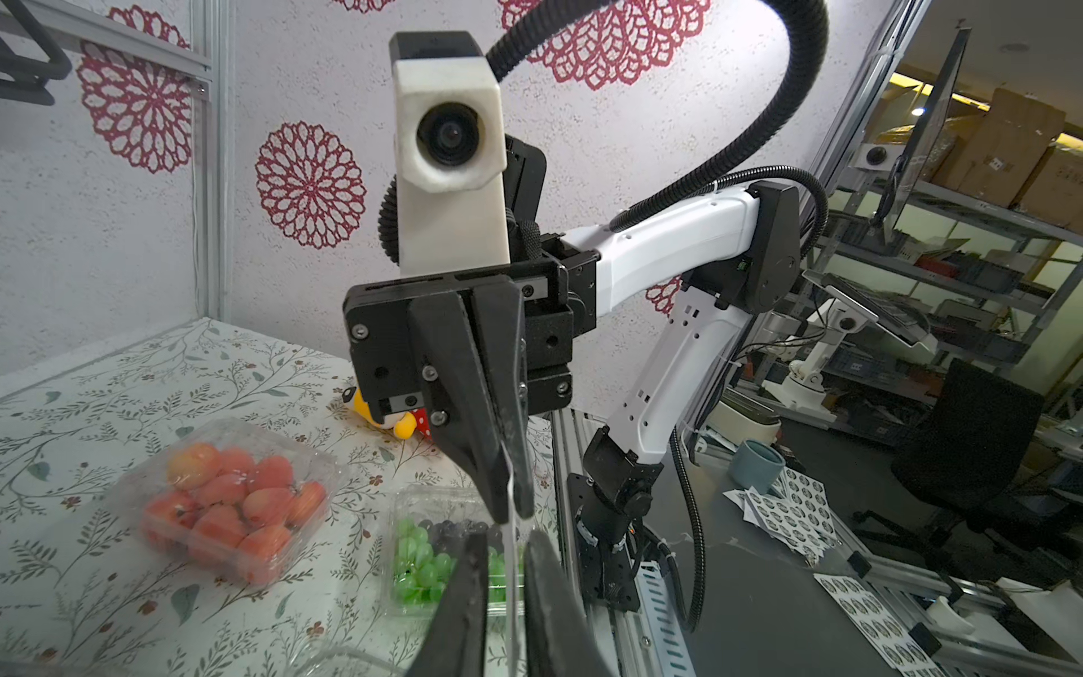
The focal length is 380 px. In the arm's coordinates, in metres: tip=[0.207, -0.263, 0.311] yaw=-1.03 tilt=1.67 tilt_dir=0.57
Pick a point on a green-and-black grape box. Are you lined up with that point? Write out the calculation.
Green-and-black grape box: at (422, 562)
Going straight down, the gripper lands: below the image
Offset right in the image ≈ -0.028 m
Offset up in the image ≈ 0.200 m
Image right, in the arm's axes = (cos(yaw), sin(yaw)) = (cos(-1.03), sin(-1.03)) = (0.515, -0.857)
Image up, in the arm's axes = (-sin(yaw), cos(yaw)) = (0.857, 0.515)
Move = offset right × image right + offset up × image up = -0.028 × (0.515, -0.857) + 0.200 × (0.857, 0.515) = (0.157, 0.127) m
Goal = tip + move = (0.207, -0.263) + (0.157, 0.127) = (0.364, -0.136) m
Distance to move = √(0.157² + 0.127²) = 0.202 m
Lined up (within 0.02 m)? 0.202 ≥ 0.02, so no
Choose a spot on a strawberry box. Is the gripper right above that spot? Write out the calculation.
Strawberry box: at (229, 505)
Going straight down, the gripper lands: below the image
Offset right in the image ≈ -0.220 m
Offset up in the image ≈ 0.214 m
Image right, in the arm's axes = (cos(yaw), sin(yaw)) = (cos(-1.03), sin(-1.03)) = (0.515, -0.857)
Image up, in the arm's axes = (-sin(yaw), cos(yaw)) = (0.857, 0.515)
Move = offset right × image right + offset up × image up = -0.220 × (0.515, -0.857) + 0.214 × (0.857, 0.515) = (0.070, 0.299) m
Goal = tip + move = (0.207, -0.263) + (0.070, 0.299) = (0.277, 0.036) m
Distance to move = √(0.070² + 0.299²) = 0.307 m
Lined up (within 0.02 m)? 0.307 ≥ 0.02, so no
